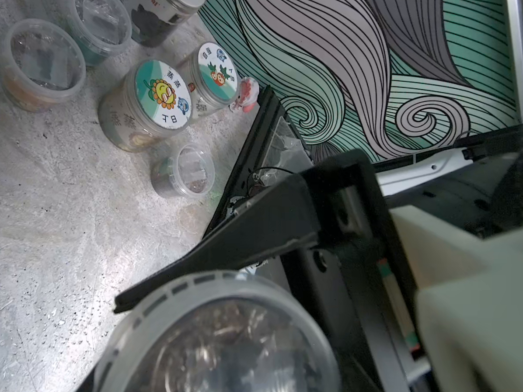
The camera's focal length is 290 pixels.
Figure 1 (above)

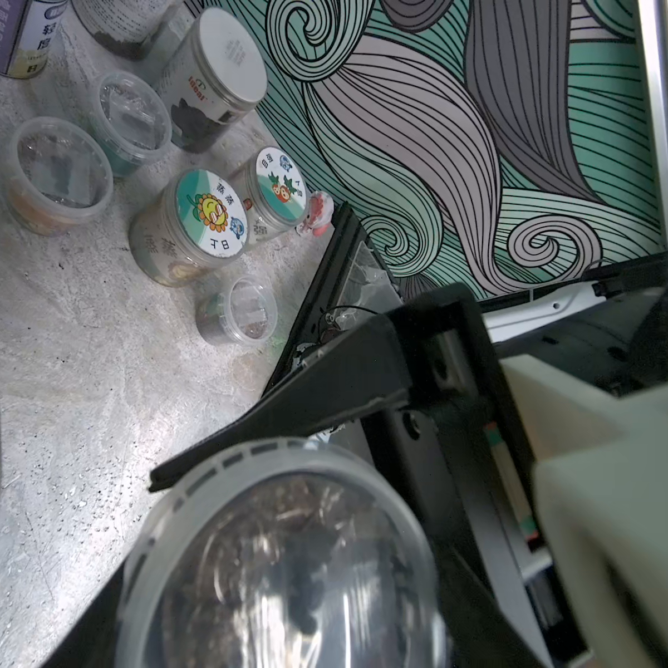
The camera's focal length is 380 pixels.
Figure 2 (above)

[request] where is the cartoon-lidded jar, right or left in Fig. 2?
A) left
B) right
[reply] A)
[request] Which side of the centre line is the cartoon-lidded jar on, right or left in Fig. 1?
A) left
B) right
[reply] A)
